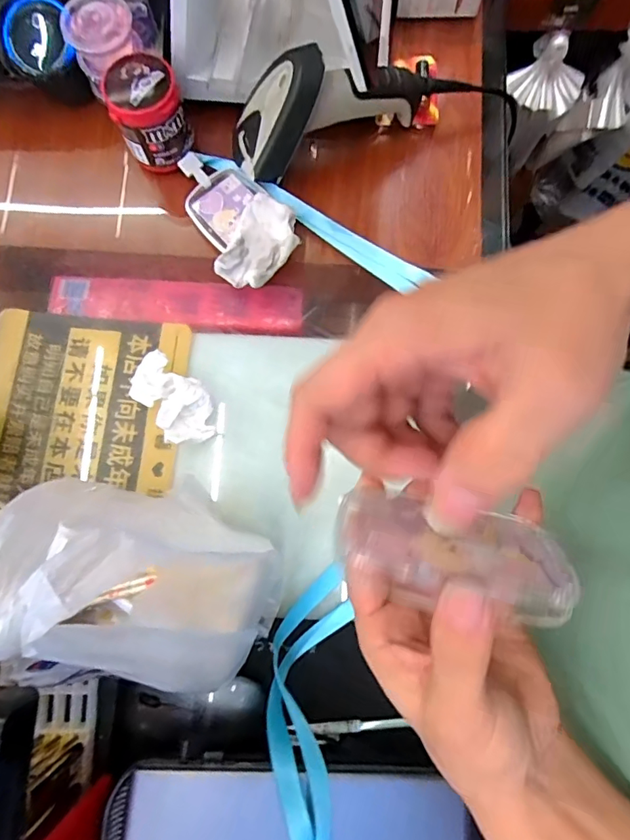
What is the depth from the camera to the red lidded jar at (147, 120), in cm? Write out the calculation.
Edge pixels: (130, 54), (167, 172)
Physical span across the line of sight ≈ 11.6 cm
Span in the image = √((167 - 130)² + (172 - 54)²) = 124 px
Focal length ≈ 490 px
Depth = focal length × physical span / span in the image = 490 × 11.6 / 124 = 45.8 cm
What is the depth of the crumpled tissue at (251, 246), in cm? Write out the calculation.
Edge pixels: (286, 206), (232, 286)
Physical span across the line of sight ≈ 8.9 cm
Span in the image = √((286 - 232)² + (286 - 206)²) = 97 px
Depth = focal length × physical span / span in the image = 490 × 8.9 / 97 = 45.0 cm
